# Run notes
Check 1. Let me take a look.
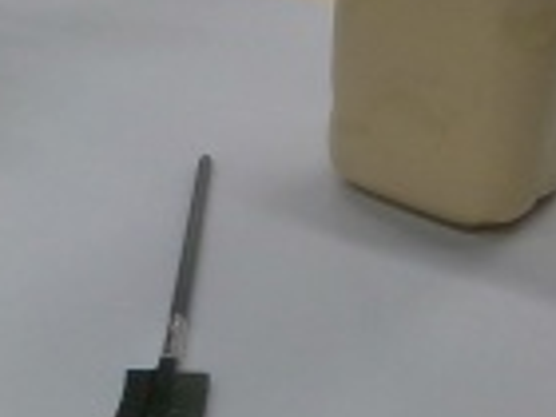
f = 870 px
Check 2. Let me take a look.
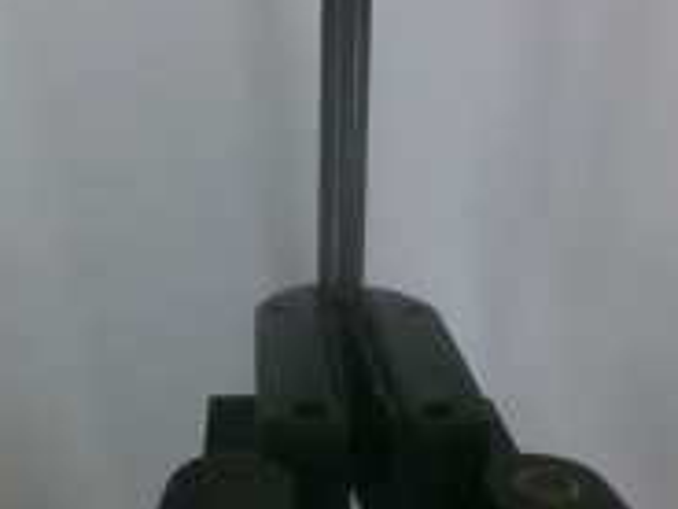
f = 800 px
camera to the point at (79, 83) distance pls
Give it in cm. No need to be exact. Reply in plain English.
Depth: 16 centimeters.
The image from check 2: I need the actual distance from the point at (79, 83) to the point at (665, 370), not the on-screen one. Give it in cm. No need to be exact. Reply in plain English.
Estimated: 13 centimeters.
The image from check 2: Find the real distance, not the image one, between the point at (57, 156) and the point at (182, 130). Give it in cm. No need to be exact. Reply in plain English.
roughly 3 centimeters
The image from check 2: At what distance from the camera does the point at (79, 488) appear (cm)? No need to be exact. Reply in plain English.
Approximately 16 centimeters.
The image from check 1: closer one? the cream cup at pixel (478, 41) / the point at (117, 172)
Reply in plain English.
The nearer one is the cream cup at pixel (478, 41).
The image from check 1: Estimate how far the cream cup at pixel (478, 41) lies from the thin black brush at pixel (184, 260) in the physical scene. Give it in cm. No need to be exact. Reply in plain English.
They're about 12 centimeters apart.
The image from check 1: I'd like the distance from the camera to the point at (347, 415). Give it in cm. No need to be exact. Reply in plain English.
Around 25 centimeters.
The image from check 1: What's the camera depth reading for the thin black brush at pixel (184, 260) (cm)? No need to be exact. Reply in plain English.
30 centimeters, roughly.
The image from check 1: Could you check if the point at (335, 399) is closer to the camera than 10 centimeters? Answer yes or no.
no
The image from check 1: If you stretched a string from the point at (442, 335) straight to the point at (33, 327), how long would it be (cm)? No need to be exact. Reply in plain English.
Roughly 13 centimeters in a straight line.
